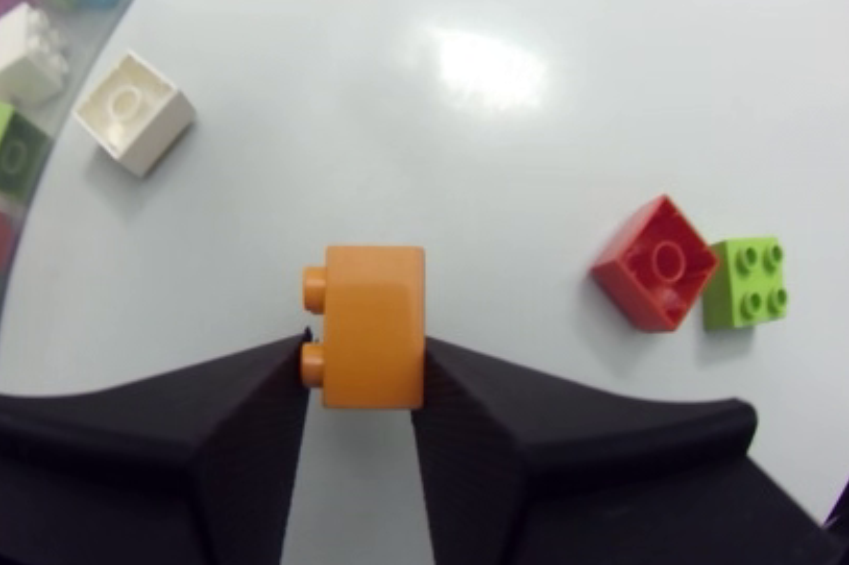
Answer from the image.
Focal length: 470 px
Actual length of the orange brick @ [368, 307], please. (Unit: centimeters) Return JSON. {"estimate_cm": 3.3}
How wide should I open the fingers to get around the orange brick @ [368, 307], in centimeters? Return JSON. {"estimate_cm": 2.1}
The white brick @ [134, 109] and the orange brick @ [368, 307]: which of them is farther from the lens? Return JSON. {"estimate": "white brick"}
